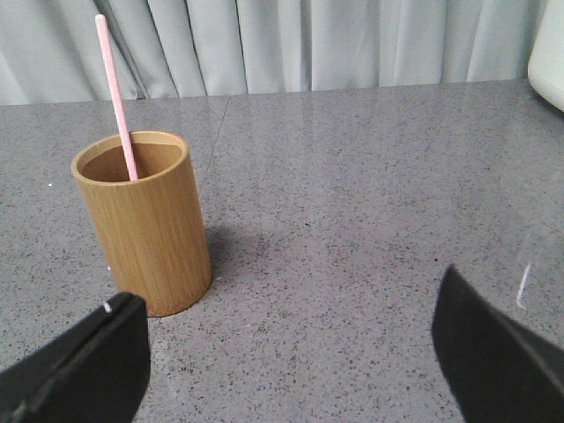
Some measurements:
**Where along the depth axis is the point at column 356, row 386, counting from the camera (cm)? Leave out the unit.**
29.9

**Tell me whether the point at column 25, row 138 is closer to the camera than the point at column 34, row 301. Return a boolean.**
false

**What's the camera's distance to the point at column 187, row 402 (cm)? Leave out the unit.**
29.8

**How far is the point at column 93, row 329 located from the point at column 127, row 184 (cm)? Leave out the unit.**
20.5

**How far back from the lens is the point at column 127, row 184 (cm)? Leave out the unit.**
28.5

**Is the point at column 445, row 78 set back farther from the camera than the point at column 93, row 329? Return a boolean.**
true

